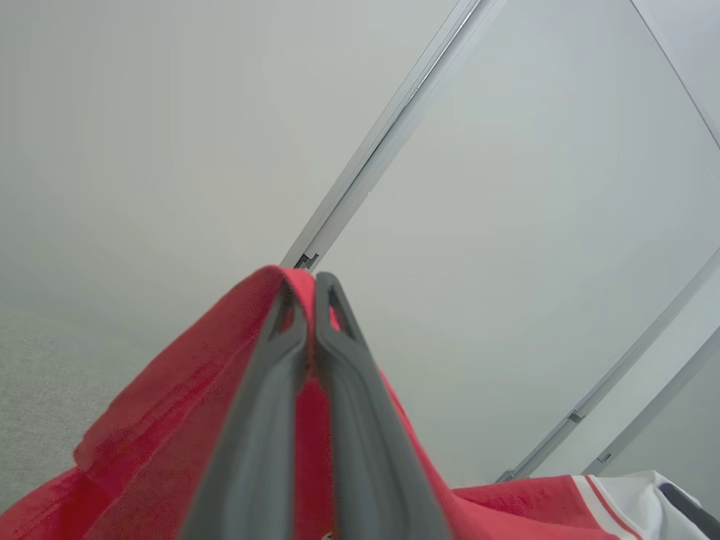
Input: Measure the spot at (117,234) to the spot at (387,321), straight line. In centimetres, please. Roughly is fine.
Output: 56 cm
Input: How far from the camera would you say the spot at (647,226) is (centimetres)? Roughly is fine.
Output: 90 cm
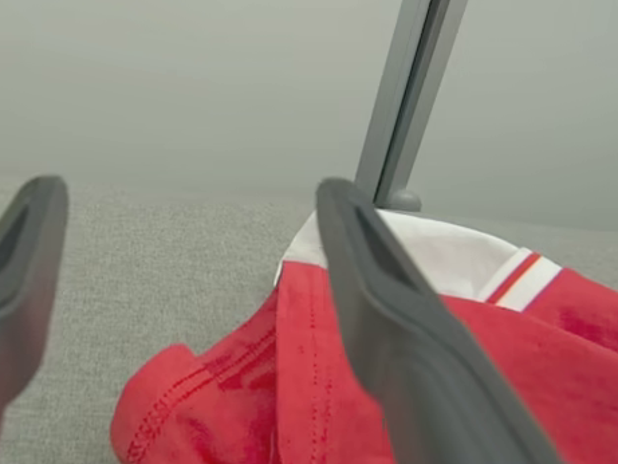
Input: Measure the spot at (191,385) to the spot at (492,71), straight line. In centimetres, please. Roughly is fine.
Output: 61 cm
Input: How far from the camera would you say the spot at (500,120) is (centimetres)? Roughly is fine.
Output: 77 cm
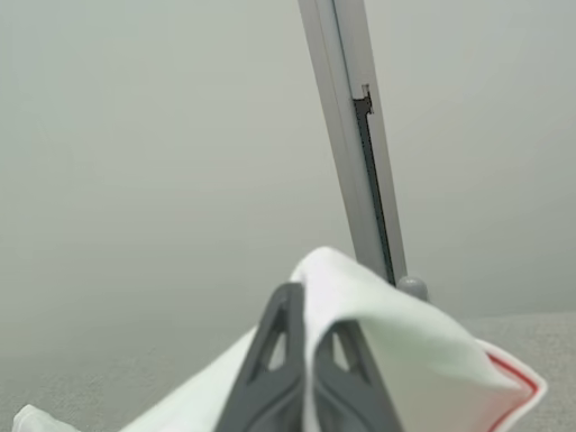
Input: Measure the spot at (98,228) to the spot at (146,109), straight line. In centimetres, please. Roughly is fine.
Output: 21 cm
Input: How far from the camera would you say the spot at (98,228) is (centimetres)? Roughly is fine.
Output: 82 cm
